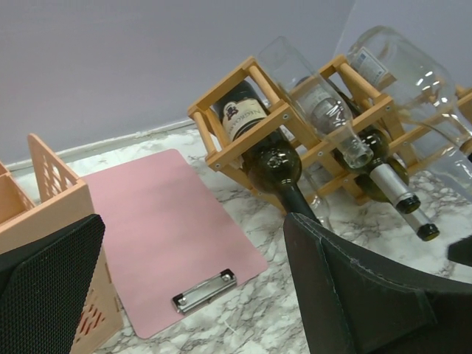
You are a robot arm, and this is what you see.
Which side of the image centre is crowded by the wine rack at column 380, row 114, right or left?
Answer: right
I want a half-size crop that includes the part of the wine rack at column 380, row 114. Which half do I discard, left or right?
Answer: left
